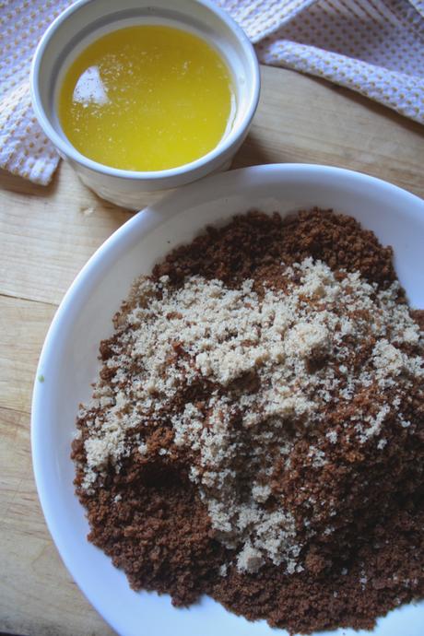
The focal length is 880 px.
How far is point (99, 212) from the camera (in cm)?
38.1
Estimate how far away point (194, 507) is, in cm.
34.5
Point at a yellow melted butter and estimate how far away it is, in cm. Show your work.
Location: (147, 99)
Edges: (58, 108), (233, 91)
Size in the image = √((233 − 58)² + (108 − 91)²) = 176 px
Physical size ≈ 7.1 cm
Depth = focal length × physical size ÷ size in the image = 880 × 7.1 ÷ 176 = 35.5 cm
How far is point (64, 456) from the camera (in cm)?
34.5
